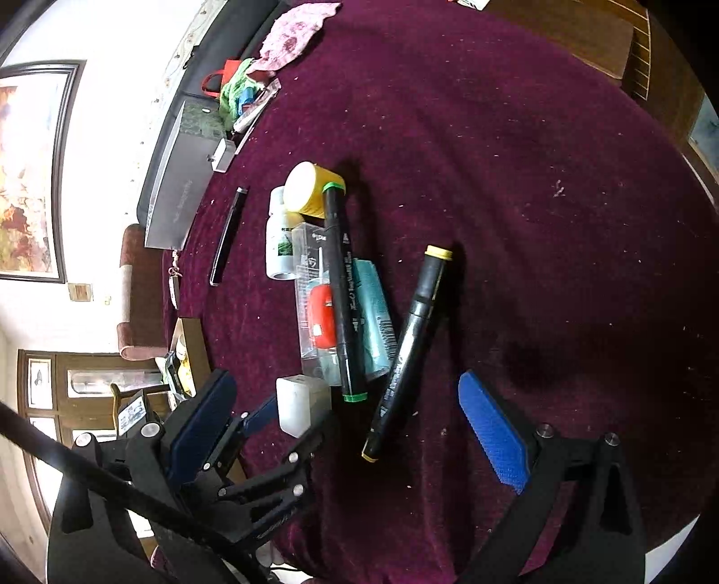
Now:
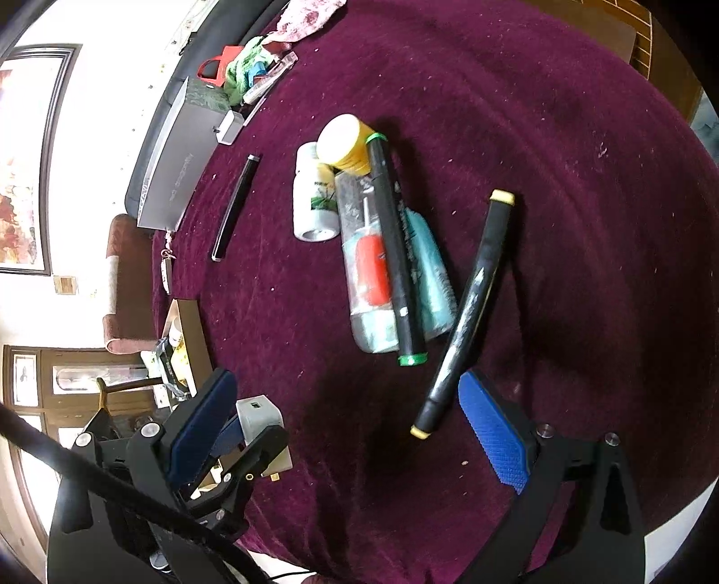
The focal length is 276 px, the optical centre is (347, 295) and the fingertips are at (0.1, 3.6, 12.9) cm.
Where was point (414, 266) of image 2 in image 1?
[358, 314]
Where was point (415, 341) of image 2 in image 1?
[355, 383]
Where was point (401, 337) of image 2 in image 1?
[343, 379]
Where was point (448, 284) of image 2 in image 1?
[389, 330]
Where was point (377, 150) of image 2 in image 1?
[331, 201]
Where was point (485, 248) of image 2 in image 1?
[416, 302]
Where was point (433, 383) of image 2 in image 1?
[376, 417]
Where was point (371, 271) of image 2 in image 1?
[320, 318]
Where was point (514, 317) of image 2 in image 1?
[446, 366]
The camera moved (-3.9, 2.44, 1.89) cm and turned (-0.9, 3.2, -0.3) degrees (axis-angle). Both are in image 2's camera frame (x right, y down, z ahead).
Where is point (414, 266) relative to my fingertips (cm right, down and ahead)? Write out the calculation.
In image 1: (358, 314)
Lens distortion: small
Without the rotation = (358, 314) rotated by (0.9, -3.2, 0.3) degrees = (342, 310)
Disparity in x = 342 − 414 = -72 px
Pixels from centre = 342 − 347 = -5 px
Depth = (focal length × move right − pixels from centre × move ahead) / disparity = (276 × (-3.9) − (-5) × 1.89) / (-72) = (-1076.4 − (-9.45)) / (-72) = -1066.95 / (-72) = 14.8 cm
Right of the camera = (x − centre x) × depth / focal length = (414 − 347) × 14.8 / 276 = 3.6 cm
Down from the camera = (y − centre y) × depth / focal length = (266 − 295) × 14.8 / 276 = -1.6 cm
From the fingertips = (right, down, depth) − fingertips = (3.6, -1.6, 14.8) − (0.1, 3.6, 12.9) = (3.5, -5.2, 1.9) cm
Between the fingers? no
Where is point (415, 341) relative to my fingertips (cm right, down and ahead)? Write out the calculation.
In image 1: (355, 383)
Lens distortion: small
Without the rotation = (355, 383) rotated by (0.9, -3.2, 0.3) degrees = (339, 378)
Disparity in x = 339 − 415 = -76 px
Pixels from centre = 339 − 347 = -8 px
Depth = (focal length × move right − pixels from centre × move ahead) / disparity = (276 × (-3.9) − (-8) × 1.89) / (-76) = (-1076.4 − (-15.12)) / (-76) = -1061.28 / (-76) = 14.0 cm
Right of the camera = (x − centre x) × depth / focal length = (415 − 347) × 14.0 / 276 = 3.4 cm
Down from the camera = (y − centre y) × depth / focal length = (341 − 295) × 14.0 / 276 = 2.3 cm
From the fingertips = (right, down, depth) − fingertips = (3.4, 2.3, 14.0) − (0.1, 3.6, 12.9) = (3.3, -1.3, 1.1) cm
Between the fingers? maybe
